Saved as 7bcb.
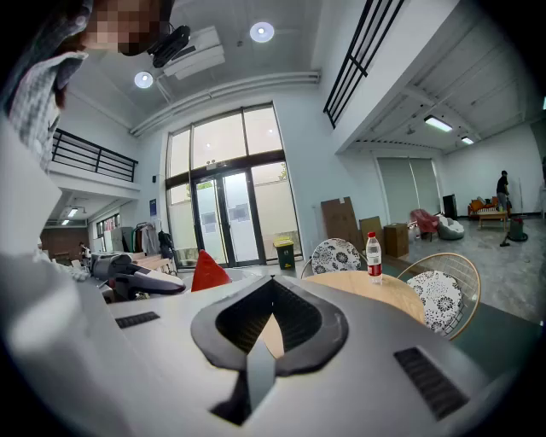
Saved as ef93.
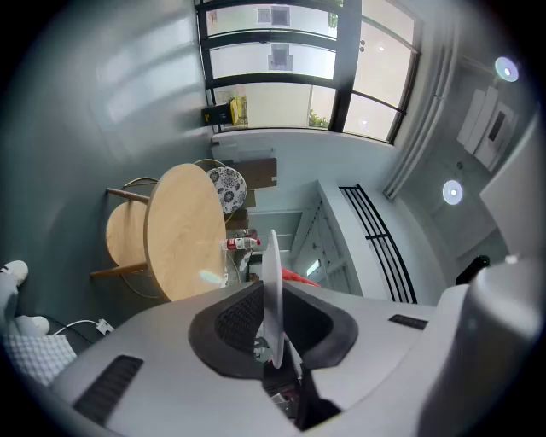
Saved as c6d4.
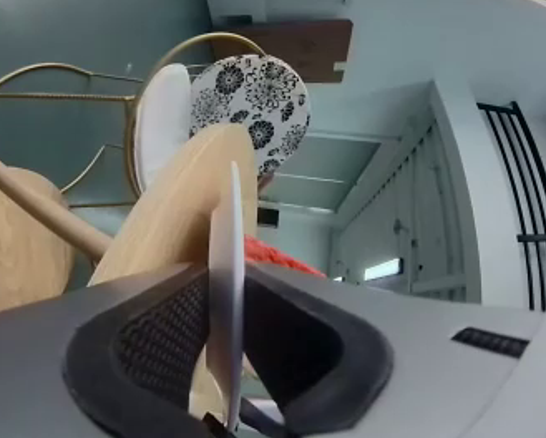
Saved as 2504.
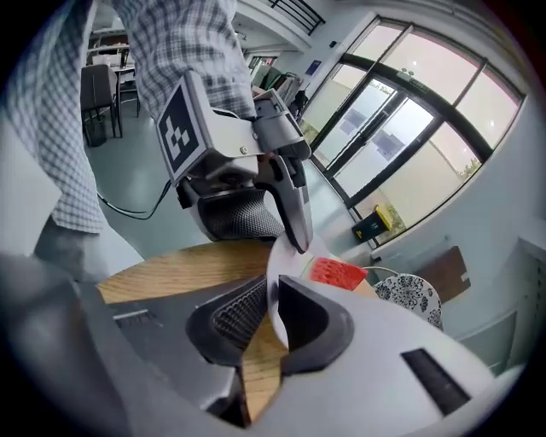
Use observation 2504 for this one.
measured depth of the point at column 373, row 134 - 1.71m
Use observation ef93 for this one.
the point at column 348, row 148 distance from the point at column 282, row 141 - 1.41m
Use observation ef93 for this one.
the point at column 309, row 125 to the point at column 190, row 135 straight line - 2.17m
